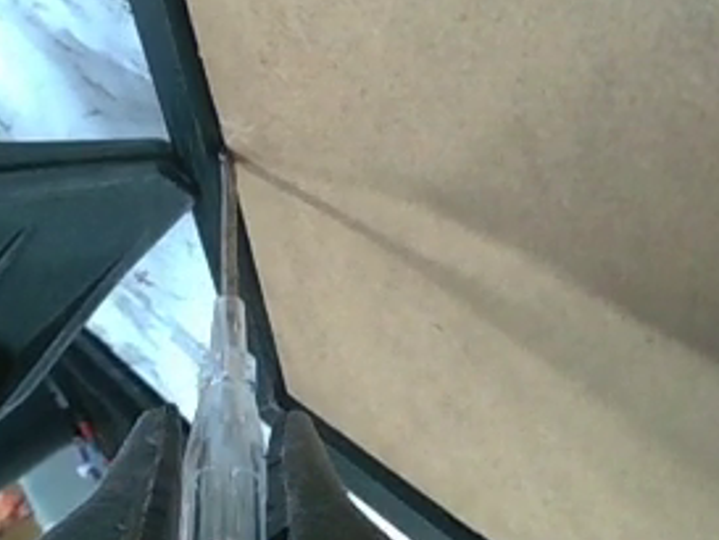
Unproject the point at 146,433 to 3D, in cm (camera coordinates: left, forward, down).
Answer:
(2.7, 12.9, 2.1)

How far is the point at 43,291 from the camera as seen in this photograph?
0.236m

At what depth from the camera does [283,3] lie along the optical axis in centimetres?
17.4

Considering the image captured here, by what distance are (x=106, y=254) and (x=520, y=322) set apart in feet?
0.347

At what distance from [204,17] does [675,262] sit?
0.103 m

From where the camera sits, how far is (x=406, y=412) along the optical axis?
22.1 cm

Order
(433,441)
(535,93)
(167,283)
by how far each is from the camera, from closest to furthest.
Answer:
1. (535,93)
2. (433,441)
3. (167,283)

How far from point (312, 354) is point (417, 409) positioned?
0.037 m

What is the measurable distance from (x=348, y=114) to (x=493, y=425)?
0.211ft

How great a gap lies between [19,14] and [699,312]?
232mm

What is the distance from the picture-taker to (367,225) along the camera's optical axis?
191 millimetres

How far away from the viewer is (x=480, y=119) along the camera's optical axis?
5.94 inches

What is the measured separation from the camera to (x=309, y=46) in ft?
0.574

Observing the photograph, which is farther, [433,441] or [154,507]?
[433,441]

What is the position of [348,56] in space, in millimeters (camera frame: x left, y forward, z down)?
(2, 168, -34)

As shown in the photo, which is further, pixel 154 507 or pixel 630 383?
pixel 630 383

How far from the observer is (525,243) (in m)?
0.158

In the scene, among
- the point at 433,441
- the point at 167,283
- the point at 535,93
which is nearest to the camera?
the point at 535,93

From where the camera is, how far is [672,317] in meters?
0.142

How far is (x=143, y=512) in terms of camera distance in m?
0.100

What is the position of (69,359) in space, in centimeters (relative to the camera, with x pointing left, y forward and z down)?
(13.5, 47.1, 4.2)

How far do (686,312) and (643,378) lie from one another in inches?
0.69
